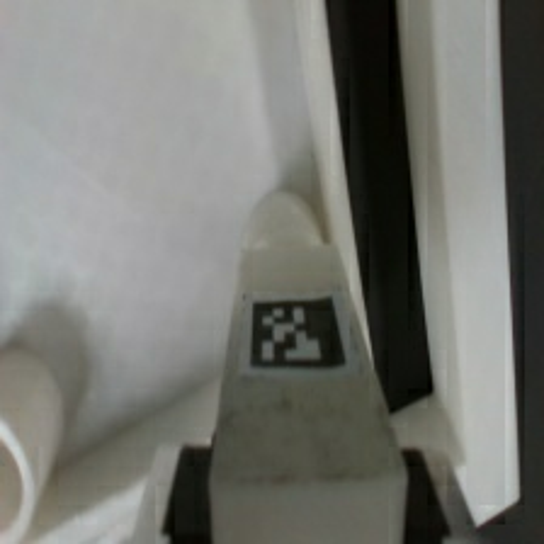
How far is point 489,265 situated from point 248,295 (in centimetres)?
8.7

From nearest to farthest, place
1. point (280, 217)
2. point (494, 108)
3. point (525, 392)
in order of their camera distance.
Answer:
point (494, 108)
point (280, 217)
point (525, 392)

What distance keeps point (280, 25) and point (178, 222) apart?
2.22 inches

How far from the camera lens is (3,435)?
5.34 inches

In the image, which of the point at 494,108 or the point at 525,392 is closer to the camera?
the point at 494,108

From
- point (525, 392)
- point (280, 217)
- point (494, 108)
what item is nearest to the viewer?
point (494, 108)

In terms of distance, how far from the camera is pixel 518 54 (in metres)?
0.144

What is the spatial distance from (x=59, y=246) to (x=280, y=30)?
0.314 feet

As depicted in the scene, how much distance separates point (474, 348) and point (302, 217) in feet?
0.216

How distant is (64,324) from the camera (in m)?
0.154

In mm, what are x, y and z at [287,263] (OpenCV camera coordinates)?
(3, -1, 98)

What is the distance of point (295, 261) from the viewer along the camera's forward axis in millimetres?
98

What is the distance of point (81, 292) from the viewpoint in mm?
152

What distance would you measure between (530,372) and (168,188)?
163 mm

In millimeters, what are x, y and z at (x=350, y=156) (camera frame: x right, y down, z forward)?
(29, -24, 149)

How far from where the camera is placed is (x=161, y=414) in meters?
0.161

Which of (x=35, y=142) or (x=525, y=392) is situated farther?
(x=525, y=392)

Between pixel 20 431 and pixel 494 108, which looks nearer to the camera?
pixel 494 108

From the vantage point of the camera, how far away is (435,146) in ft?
0.406

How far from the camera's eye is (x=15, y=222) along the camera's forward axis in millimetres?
146

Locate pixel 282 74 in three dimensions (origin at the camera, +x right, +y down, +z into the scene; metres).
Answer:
(0.003, -0.040, 0.140)

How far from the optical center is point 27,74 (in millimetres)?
136

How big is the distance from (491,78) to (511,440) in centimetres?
7.8
